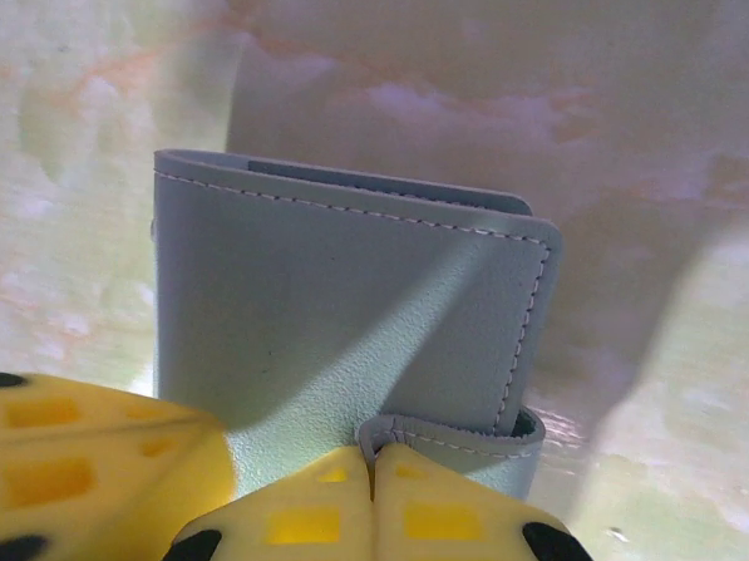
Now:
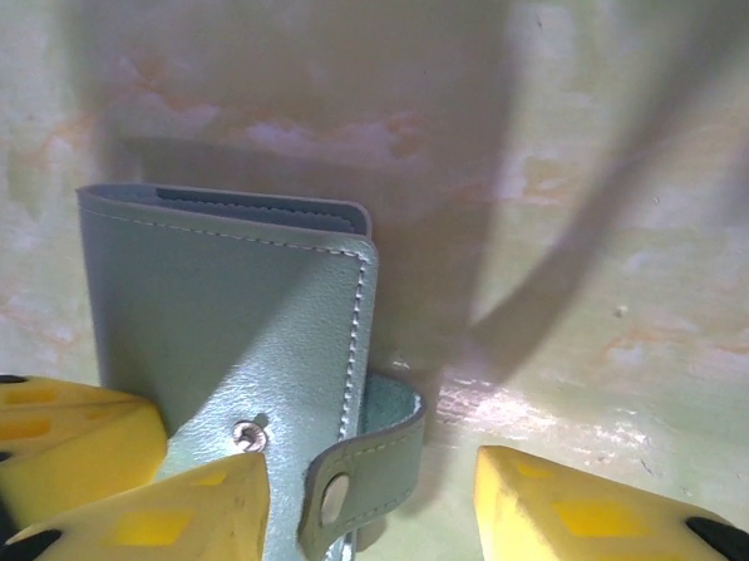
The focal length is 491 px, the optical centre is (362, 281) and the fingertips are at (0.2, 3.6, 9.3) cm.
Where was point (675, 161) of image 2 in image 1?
out of view
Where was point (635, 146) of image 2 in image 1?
out of view
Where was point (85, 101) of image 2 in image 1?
[146, 33]
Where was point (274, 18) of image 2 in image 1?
out of view
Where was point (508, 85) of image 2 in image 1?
[710, 68]
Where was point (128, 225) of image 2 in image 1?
[236, 197]
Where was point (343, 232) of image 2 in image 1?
[527, 216]
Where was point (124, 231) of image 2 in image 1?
[229, 205]
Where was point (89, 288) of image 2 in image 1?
[159, 274]
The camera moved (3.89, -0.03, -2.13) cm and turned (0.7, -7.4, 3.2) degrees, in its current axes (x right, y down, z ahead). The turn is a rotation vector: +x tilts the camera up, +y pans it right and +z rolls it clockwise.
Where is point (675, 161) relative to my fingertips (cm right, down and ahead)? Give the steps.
In image 1: out of view, so can't triangulate
Estimated depth ~ 9.1 cm
Right of the camera = (x - centre x) * depth / focal length = (675 - 362) * 9.1 / 491 = 5.8 cm
Down from the camera = (y - centre y) * depth / focal length = (161 - 281) * 9.1 / 491 = -2.2 cm
Offset = (right, down, depth) - fingertips = (5.8, -2.2, 9.1) - (0.2, 3.6, 9.3) = (5.6, -5.8, -0.2) cm
Between the fingers? no
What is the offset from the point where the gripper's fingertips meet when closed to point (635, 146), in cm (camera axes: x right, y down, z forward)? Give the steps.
In image 1: out of view, so can't triangulate
Estimated depth ~ 9.2 cm
Right of the camera = (x - centre x) * depth / focal length = (635 - 362) * 9.2 / 491 = 5.1 cm
Down from the camera = (y - centre y) * depth / focal length = (146 - 281) * 9.2 / 491 = -2.5 cm
Offset = (right, down, depth) - fingertips = (5.1, -2.5, 9.2) - (0.2, 3.6, 9.3) = (4.9, -6.1, -0.1) cm
Between the fingers? no
